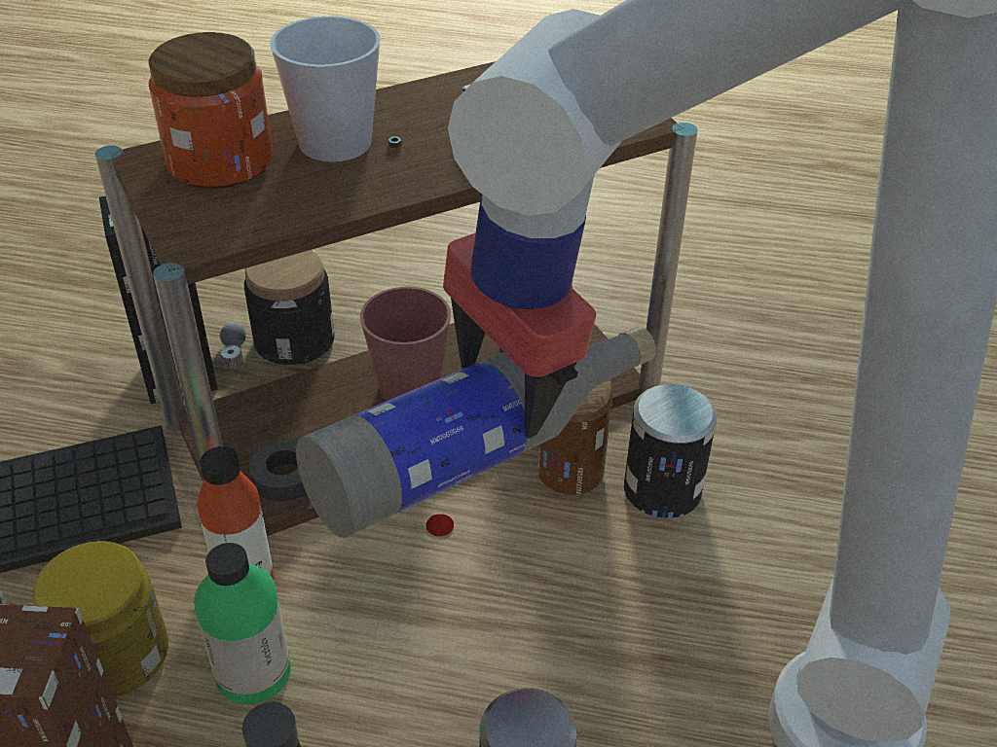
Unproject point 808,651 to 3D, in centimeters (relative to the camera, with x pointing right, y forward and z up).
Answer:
(22.3, 82.0, -20.0)

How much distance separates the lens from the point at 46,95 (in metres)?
1.634

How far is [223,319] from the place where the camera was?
127.2cm

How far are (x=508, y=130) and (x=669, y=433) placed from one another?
0.422 metres

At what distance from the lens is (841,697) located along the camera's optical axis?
2.647ft

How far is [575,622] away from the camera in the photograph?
0.980 m

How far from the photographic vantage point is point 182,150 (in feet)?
2.868

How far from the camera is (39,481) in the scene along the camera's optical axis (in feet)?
3.506

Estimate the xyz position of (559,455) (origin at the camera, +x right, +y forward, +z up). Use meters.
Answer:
(0.056, 1.048, -0.076)

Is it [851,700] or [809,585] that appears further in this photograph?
[809,585]

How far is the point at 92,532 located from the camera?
102.8 cm

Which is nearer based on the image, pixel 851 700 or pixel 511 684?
pixel 851 700

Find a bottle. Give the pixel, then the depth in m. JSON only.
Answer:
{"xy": [232, 507], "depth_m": 0.916}

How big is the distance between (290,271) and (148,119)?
0.561 meters

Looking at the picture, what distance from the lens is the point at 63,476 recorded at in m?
1.074

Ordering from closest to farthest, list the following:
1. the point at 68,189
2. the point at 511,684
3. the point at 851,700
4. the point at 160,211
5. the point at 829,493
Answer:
the point at 851,700 → the point at 160,211 → the point at 511,684 → the point at 829,493 → the point at 68,189

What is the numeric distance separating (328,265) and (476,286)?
623 millimetres

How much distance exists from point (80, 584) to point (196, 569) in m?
0.147
